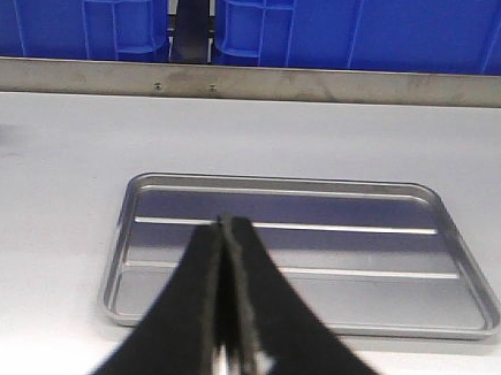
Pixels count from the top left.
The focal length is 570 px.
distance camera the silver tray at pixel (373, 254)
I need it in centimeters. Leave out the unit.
38.5
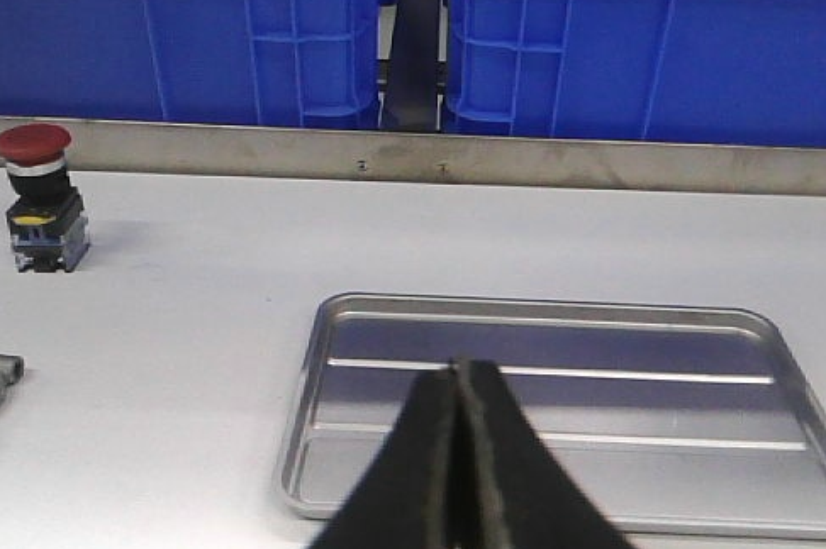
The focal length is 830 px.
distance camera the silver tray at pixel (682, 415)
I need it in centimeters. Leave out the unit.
38.2
